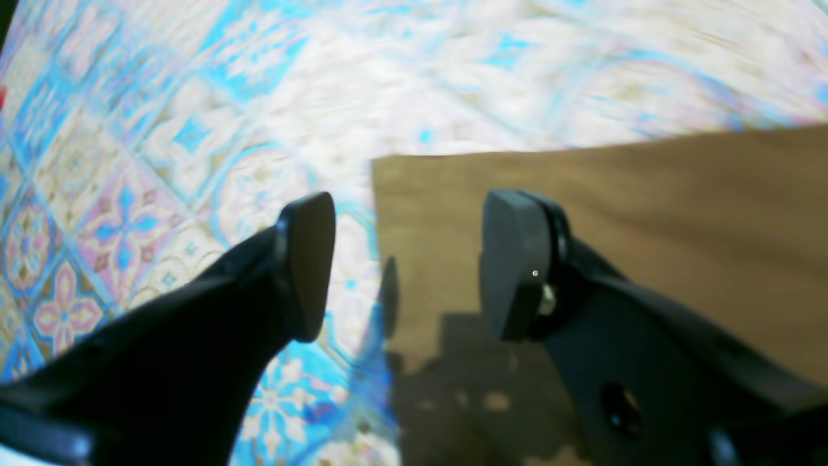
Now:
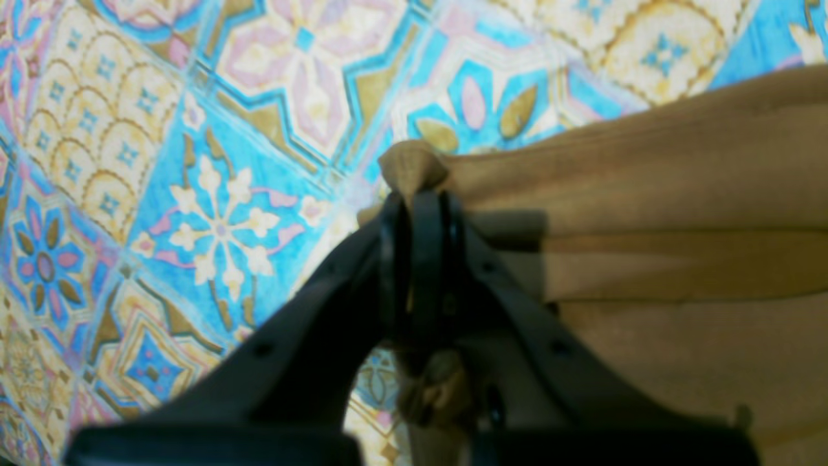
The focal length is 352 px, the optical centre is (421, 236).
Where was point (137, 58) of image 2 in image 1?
hidden
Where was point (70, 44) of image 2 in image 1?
[190, 253]
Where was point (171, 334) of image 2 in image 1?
out of view
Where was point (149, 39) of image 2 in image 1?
hidden
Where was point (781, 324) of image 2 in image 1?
out of view
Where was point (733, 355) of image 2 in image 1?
out of view
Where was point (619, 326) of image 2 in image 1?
out of view
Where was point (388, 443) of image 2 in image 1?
out of view
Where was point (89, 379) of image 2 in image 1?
out of view
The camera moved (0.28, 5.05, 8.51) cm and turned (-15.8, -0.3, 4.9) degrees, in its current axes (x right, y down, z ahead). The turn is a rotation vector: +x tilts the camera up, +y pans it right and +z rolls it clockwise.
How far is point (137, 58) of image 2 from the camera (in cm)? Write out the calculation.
Match in image 1: hidden, so can't triangulate
Estimated depth ~ 15.9 cm
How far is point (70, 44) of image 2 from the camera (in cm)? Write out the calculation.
Match in image 1: (190, 253)
Lens distortion: too large to triangulate
Estimated depth ~ 16.8 cm
